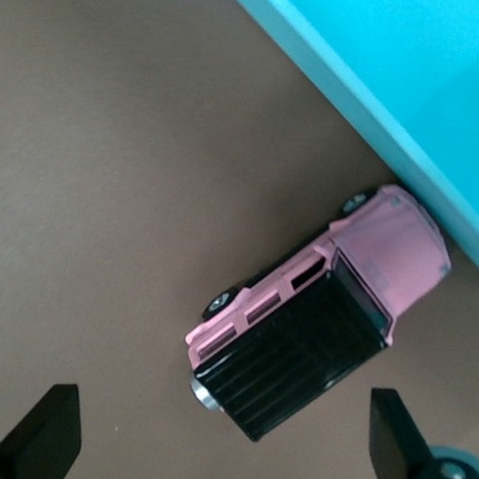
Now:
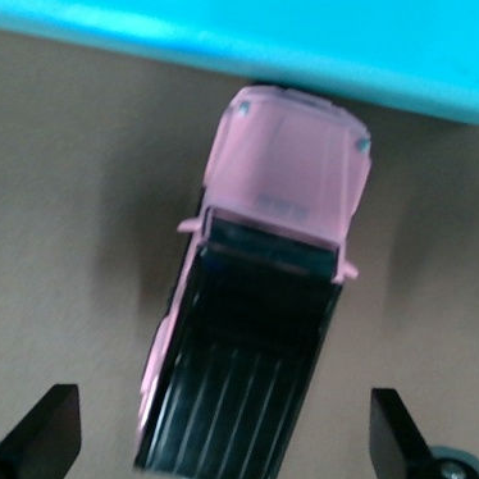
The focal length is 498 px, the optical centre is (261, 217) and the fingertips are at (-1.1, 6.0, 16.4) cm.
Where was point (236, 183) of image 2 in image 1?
[360, 244]
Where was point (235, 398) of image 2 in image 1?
[282, 369]
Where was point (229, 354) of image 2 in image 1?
[299, 342]
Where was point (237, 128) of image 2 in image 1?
[382, 211]
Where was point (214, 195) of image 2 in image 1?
[344, 242]
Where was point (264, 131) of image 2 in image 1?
[397, 224]
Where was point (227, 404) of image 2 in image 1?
[276, 370]
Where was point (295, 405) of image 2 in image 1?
[313, 394]
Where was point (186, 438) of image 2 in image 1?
[238, 375]
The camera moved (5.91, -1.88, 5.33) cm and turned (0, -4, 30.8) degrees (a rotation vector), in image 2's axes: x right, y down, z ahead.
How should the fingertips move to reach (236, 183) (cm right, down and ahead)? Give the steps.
Match in image 1: (360, 244)
Lens distortion: small
Corrected for the turn = (360, 244) rotated by (0, 4, -30.8) degrees = (395, 180)
Parallax in x = 395 - 236 = 159 px
Pixels from centre = 395 - 261 = 134 px
Depth = (focal length * move right - pixels from centre * move ahead) / parallax = (498 * 5.91 - 134 * 5.33) / 159 = (2943.18 - 714.22) / 159 = 2228.96 / 159 = 14.0 cm
Right of the camera = (x - centre x) * depth / focal length = (236 - 261) * 14.0 / 498 = -0.7 cm
Down from the camera = (y - centre y) * depth / focal length = (183 - 217) * 14.0 / 498 = -1.0 cm
From the fingertips = (right, down, depth) - fingertips = (-0.7, -1.0, 14.0) - (-1.1, 6.0, 16.4) = (0.4, -7.0, -2.4) cm
Between the fingers? no
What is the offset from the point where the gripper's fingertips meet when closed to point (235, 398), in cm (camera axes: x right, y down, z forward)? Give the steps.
Match in image 1: (282, 369)
Lens distortion: small
Corrected for the turn = (282, 369) rotated by (0, 4, -30.8) degrees = (391, 329)
Parallax in x = 391 - 235 = 156 px
Pixels from centre = 391 - 261 = 130 px
Depth = (focal length * move right - pixels from centre * move ahead) / parallax = (498 * 5.91 - 130 * 5.33) / 156 = (2943.18 - 692.9) / 156 = 2250.28 / 156 = 14.4 cm
Right of the camera = (x - centre x) * depth / focal length = (235 - 261) * 14.4 / 498 = -0.8 cm
Down from the camera = (y - centre y) * depth / focal length = (398 - 217) * 14.4 / 498 = 5.2 cm
From the fingertips = (right, down, depth) - fingertips = (-0.8, 5.2, 14.4) - (-1.1, 6.0, 16.4) = (0.3, -0.8, -2.0) cm
Between the fingers? yes
